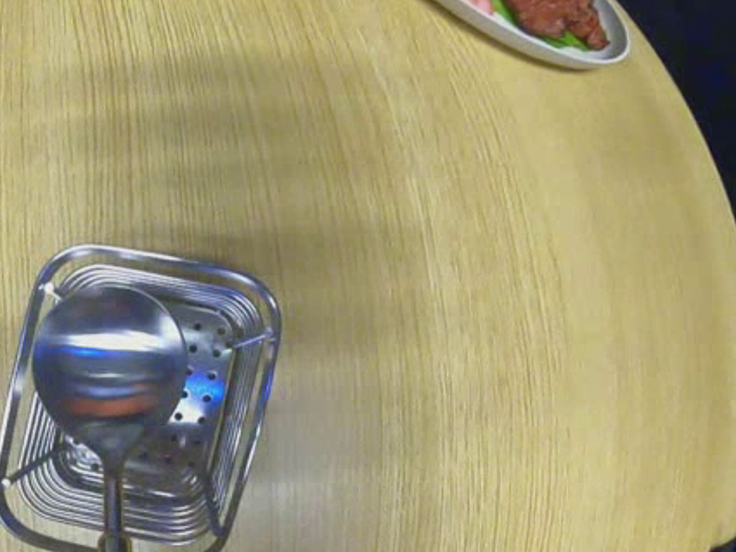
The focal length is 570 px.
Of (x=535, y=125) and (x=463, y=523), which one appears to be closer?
(x=463, y=523)

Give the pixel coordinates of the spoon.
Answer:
(108,374)

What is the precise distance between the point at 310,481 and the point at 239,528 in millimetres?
43

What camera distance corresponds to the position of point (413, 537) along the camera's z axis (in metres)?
0.265

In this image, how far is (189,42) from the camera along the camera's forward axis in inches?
11.44

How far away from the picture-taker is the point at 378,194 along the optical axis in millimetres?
294

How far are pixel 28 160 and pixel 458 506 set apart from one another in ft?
0.990

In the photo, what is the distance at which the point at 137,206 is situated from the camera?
259 mm

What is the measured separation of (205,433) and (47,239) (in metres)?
0.133

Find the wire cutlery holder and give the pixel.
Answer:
(251, 428)

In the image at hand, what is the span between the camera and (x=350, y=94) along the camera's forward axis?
305 millimetres

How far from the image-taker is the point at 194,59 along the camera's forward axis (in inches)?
11.34

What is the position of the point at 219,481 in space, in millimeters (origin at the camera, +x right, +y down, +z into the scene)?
(-65, 110, 242)

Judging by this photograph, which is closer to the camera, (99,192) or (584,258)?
(99,192)

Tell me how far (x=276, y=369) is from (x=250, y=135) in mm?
136

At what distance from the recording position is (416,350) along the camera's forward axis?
0.924 feet

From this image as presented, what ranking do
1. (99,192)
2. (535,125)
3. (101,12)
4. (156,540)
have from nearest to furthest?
(156,540) → (99,192) → (101,12) → (535,125)

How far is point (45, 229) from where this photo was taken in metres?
0.243

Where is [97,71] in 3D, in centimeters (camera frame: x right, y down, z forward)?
(-13.2, -13.6, 27.2)
